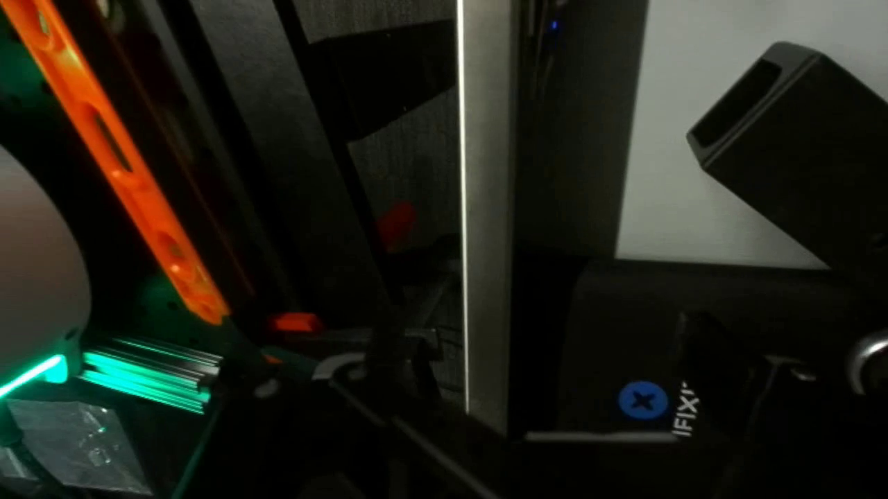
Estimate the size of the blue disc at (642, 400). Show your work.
Actual size ≈ 2.1 cm
Opposite edges: (618, 400), (668, 400)
Apparent size = 668 - 618 = 50 px
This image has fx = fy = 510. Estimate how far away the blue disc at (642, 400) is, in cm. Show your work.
Distance from the camera = focal length * actual size / apparent size = 510 * 2.1 / 50 = 21.4 cm
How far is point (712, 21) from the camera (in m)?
0.19
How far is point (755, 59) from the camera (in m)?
0.19
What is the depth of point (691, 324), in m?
0.15
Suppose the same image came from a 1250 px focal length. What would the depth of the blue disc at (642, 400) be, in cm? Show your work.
Distance from the camera = focal length * actual size / apparent size = 1250 * 2.1 / 50 = 52.5 cm
